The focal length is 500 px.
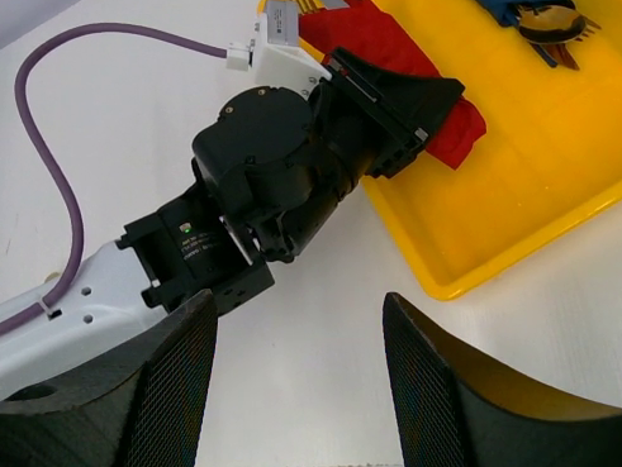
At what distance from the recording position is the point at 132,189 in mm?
639

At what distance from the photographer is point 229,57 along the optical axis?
39.6 cm

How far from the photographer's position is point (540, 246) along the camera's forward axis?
15.20 inches

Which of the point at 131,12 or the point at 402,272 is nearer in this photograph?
the point at 402,272

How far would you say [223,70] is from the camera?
612mm

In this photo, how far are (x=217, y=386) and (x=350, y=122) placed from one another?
31.9 cm

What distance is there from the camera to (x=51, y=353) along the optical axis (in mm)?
286

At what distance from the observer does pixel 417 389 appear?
0.107 metres

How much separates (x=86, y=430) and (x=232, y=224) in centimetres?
24.4

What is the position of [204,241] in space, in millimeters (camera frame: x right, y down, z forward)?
(-68, 5, 316)

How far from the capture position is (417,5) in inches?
19.97

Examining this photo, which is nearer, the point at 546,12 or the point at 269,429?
the point at 546,12

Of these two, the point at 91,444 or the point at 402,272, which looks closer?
the point at 91,444

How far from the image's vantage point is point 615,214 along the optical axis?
39.2cm

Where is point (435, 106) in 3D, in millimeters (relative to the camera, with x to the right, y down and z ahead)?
(97, -99, 390)

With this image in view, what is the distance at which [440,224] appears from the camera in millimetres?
449

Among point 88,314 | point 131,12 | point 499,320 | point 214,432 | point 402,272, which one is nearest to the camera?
point 88,314

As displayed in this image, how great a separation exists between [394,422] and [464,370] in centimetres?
37.4

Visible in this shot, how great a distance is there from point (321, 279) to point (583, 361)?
23.7cm

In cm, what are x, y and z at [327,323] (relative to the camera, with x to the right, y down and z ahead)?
(1.6, 8.8, 48.1)

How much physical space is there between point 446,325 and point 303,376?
5.79 inches

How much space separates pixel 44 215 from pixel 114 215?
146 mm

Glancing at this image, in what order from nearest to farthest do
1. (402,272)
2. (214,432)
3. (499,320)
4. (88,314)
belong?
(88,314)
(499,320)
(402,272)
(214,432)
